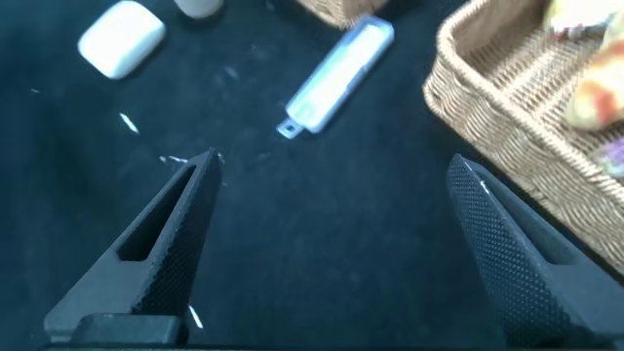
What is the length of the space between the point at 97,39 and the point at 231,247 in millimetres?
280

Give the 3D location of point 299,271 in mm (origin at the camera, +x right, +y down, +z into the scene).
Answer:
(-9, 75, 256)

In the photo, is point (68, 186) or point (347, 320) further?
point (68, 186)

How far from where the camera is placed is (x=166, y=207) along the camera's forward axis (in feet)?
0.315

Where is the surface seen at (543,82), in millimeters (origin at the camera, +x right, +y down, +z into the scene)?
(194, -80, 261)

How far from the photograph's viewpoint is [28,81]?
1.231 ft

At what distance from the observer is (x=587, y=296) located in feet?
0.228

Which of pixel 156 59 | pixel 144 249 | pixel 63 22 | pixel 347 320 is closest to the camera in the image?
pixel 144 249

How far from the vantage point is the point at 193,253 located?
0.325 ft

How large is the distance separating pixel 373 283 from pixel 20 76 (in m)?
0.469

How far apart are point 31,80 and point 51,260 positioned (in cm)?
22.7

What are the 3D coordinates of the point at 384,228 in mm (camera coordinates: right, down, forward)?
(59, 40, 253)

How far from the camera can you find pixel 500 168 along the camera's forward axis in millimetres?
247

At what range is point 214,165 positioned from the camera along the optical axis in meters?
0.119

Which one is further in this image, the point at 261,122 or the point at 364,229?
the point at 261,122

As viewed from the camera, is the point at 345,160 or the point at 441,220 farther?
the point at 345,160

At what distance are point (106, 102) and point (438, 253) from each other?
0.366 m

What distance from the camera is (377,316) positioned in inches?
9.30

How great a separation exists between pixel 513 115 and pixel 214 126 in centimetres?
25.0

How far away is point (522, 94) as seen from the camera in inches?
10.29

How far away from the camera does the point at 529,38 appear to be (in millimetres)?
274

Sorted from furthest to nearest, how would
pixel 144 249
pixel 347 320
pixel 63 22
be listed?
1. pixel 63 22
2. pixel 347 320
3. pixel 144 249

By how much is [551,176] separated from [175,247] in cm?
23.5
